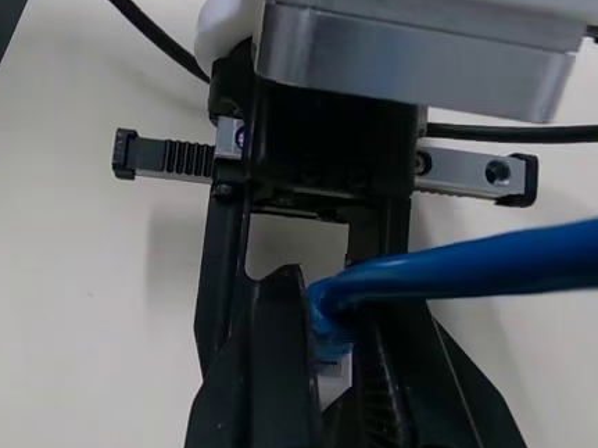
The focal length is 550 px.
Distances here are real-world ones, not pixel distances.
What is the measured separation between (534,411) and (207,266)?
0.12 m

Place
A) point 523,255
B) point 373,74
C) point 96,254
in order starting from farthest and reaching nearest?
point 96,254 > point 373,74 > point 523,255

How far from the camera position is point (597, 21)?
7.2 cm

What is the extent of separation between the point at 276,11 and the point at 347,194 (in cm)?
5.4

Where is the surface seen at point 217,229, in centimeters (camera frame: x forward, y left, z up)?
(12.1, 1.8, -0.1)

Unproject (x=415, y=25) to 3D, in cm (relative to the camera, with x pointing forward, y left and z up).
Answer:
(7.2, -1.5, 2.6)

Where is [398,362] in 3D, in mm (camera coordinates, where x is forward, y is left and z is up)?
(67, -12, -17)

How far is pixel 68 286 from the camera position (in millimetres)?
174

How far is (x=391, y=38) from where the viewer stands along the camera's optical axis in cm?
7.3

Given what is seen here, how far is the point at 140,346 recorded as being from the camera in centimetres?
16.6

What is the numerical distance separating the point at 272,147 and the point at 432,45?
4.8 cm

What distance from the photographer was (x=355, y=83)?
76 mm

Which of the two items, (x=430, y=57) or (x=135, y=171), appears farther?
(x=135, y=171)

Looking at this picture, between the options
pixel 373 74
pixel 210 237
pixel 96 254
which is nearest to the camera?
pixel 373 74

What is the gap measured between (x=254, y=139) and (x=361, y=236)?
0.04 m

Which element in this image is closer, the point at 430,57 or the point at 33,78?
the point at 430,57

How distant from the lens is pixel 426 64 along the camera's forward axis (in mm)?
75

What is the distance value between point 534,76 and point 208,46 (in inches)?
2.95

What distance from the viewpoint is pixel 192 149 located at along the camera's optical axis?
142 millimetres

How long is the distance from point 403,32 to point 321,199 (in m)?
0.06

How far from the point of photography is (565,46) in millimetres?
74

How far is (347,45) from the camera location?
0.241 ft
